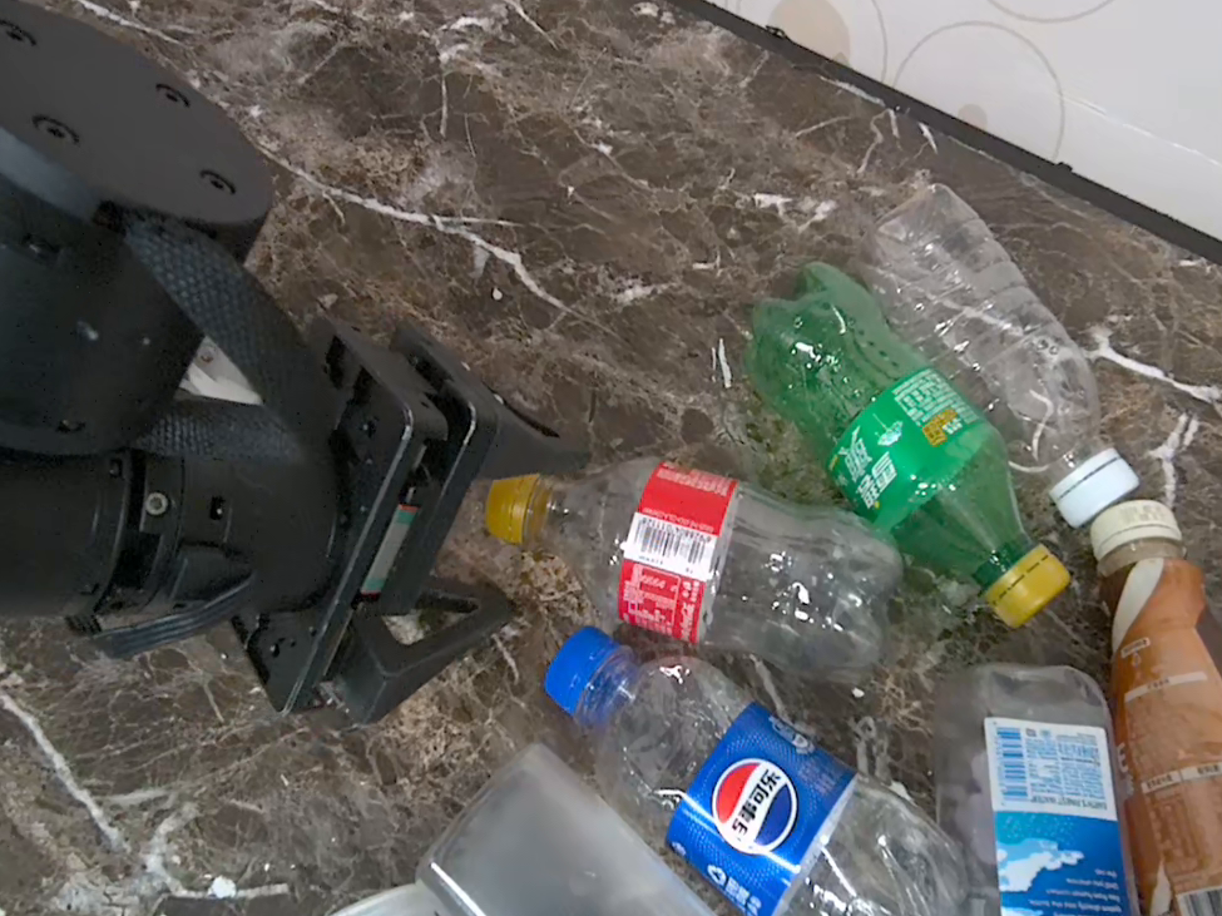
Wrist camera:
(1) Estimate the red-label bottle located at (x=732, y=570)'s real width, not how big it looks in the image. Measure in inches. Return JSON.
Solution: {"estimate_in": 2.3}
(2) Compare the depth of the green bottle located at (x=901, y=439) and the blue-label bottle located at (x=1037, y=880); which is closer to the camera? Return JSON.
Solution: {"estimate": "blue-label bottle"}
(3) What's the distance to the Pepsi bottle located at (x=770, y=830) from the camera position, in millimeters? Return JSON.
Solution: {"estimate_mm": 263}
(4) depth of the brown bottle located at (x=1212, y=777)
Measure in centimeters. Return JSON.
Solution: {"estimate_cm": 27.3}
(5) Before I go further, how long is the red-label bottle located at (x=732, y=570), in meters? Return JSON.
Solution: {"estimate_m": 0.148}
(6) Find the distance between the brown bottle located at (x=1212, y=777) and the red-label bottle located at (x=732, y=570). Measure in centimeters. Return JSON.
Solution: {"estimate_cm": 16.8}
